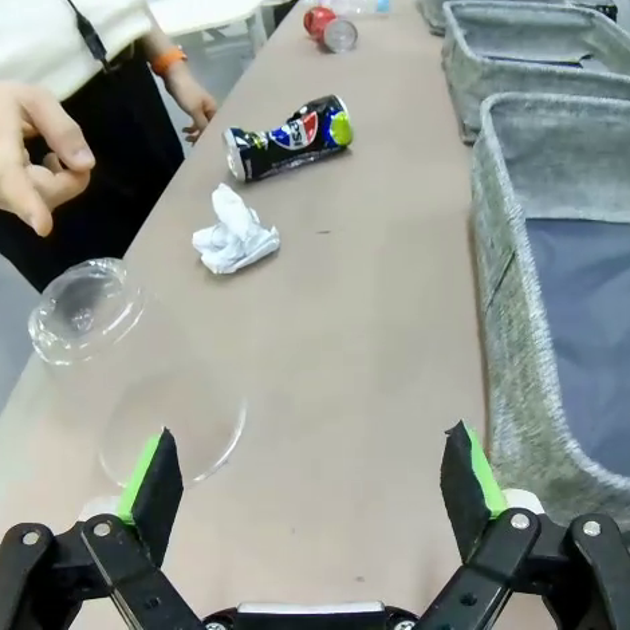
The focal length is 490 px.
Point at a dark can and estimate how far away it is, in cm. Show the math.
Pixel: (319, 130)
Endpoints: (228, 159), (349, 119)
Apparent span = sqrt((349 - 228)^2 + (159 - 119)^2) = 127 px
Actual span: about 11.4 cm
Distance from the camera = focal length * actual span / apparent span = 490 * 11.4 / 127 = 44.0 cm
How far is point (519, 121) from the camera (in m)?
0.297
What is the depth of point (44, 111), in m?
0.284
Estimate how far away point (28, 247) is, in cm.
57.9
